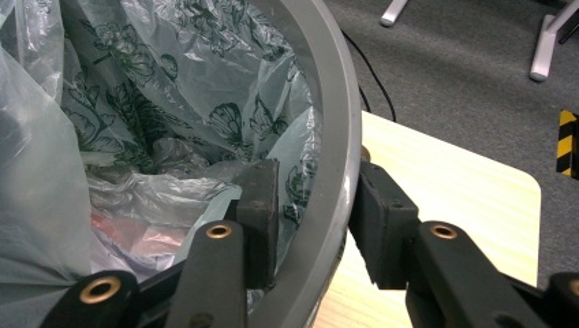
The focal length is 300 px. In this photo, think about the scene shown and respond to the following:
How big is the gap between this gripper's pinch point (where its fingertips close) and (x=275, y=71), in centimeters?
6.7

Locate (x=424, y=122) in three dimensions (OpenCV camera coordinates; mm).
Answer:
(568, -173, 1243)

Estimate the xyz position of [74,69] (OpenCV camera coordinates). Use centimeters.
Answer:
(-14.5, -6.4, 19.8)

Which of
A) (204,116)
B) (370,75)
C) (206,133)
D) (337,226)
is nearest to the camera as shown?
(337,226)

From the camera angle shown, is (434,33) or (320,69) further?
(434,33)

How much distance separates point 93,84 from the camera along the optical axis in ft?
0.716

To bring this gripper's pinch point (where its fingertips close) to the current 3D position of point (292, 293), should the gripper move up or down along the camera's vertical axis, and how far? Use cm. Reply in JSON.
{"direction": "down", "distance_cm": 2.5}

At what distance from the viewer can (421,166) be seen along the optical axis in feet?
1.355

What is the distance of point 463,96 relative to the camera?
4.331 feet

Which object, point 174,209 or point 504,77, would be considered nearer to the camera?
point 174,209

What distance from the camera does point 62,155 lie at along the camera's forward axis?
189mm

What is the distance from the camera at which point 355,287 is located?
1.094 feet

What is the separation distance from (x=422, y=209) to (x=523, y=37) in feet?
5.603

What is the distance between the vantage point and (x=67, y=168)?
0.195 meters

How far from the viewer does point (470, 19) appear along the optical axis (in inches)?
62.27

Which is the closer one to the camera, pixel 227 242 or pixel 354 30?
pixel 227 242

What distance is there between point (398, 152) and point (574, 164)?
3.997ft

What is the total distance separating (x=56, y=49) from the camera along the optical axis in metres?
0.175

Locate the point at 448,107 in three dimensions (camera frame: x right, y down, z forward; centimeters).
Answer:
(69.6, -24.5, 128.6)

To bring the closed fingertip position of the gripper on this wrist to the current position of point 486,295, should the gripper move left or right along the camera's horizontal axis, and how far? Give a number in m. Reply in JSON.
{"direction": "right", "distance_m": 0.026}

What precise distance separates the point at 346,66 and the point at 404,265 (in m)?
0.061

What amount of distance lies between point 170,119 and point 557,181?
143.1 cm

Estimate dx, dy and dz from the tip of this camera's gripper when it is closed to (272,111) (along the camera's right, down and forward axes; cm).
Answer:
(-1.8, -3.6, 5.7)

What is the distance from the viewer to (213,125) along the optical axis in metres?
0.229

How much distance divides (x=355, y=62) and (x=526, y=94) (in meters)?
0.782

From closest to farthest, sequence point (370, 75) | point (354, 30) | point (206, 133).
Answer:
point (206, 133) → point (370, 75) → point (354, 30)

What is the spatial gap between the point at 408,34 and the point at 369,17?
22.9 centimetres
